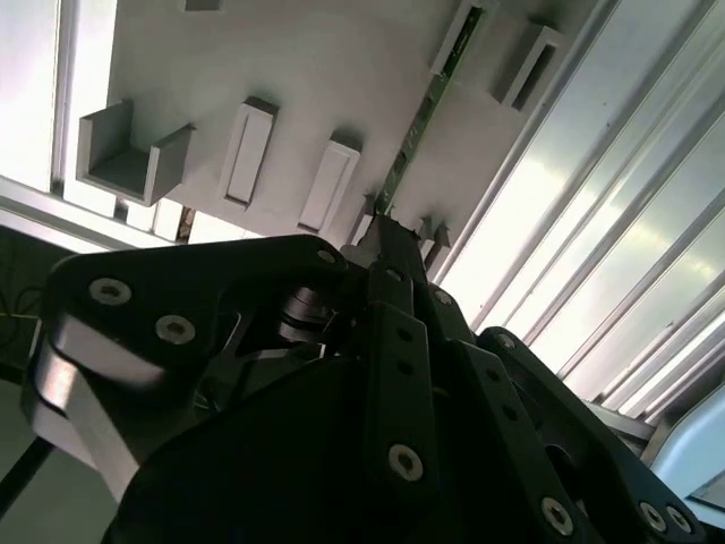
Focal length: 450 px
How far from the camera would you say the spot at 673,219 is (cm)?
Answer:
25.8cm
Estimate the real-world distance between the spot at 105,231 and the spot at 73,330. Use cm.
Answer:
25.1cm
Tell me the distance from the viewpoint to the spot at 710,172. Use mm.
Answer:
243mm
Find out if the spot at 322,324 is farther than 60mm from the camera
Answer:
yes
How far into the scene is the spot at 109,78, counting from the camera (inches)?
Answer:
9.1in
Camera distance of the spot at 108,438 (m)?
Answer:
0.069m
